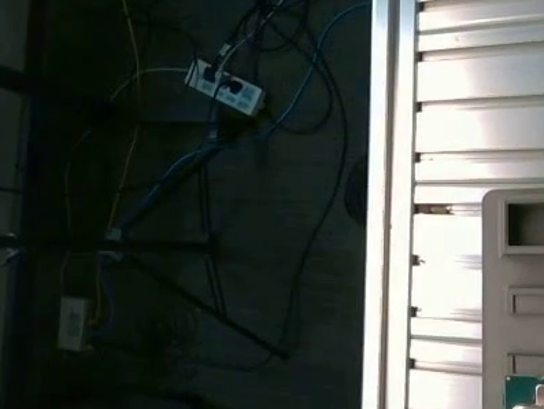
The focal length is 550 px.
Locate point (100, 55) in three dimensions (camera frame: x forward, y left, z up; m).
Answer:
(1.479, 0.437, 0.381)

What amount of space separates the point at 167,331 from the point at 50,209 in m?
0.47

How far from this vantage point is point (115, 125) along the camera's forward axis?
143.3 centimetres

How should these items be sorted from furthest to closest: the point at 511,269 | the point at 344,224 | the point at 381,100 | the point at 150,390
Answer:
1. the point at 150,390
2. the point at 344,224
3. the point at 381,100
4. the point at 511,269

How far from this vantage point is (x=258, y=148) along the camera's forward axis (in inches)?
50.13

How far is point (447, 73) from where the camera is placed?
0.37m

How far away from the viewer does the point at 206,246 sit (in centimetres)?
130.1

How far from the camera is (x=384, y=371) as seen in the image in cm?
36.9

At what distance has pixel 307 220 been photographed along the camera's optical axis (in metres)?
1.21

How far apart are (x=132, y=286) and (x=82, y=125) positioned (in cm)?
43.7

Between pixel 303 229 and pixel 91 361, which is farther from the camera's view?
pixel 91 361

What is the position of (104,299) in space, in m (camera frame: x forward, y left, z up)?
(1.420, 0.422, -0.244)

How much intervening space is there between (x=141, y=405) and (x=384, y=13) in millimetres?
1214

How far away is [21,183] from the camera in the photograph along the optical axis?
1.53 m

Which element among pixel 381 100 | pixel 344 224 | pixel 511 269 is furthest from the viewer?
pixel 344 224

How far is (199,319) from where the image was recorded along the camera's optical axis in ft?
4.28

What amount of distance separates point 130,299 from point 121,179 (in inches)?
11.91

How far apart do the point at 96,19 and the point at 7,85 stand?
11.10 inches

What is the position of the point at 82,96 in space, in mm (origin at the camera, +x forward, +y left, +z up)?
(1482, 485, 275)

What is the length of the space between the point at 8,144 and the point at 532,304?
1473mm

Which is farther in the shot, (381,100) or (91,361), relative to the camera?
(91,361)

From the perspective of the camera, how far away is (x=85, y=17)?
59.37 inches

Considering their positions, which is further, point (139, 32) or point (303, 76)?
point (139, 32)
